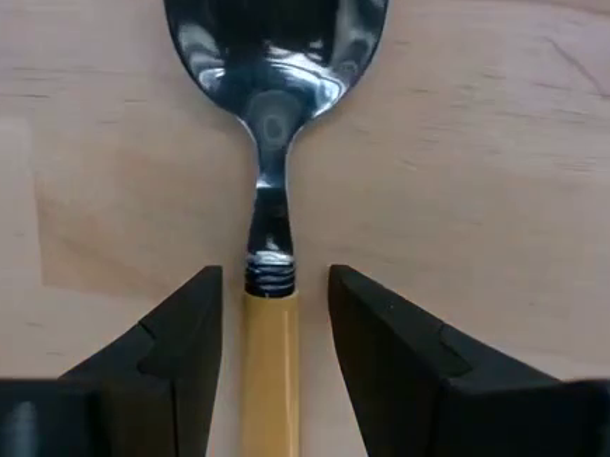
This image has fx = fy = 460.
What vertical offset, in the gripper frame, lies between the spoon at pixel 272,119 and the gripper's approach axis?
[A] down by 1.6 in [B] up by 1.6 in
B
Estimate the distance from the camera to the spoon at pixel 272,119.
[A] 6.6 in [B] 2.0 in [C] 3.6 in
C
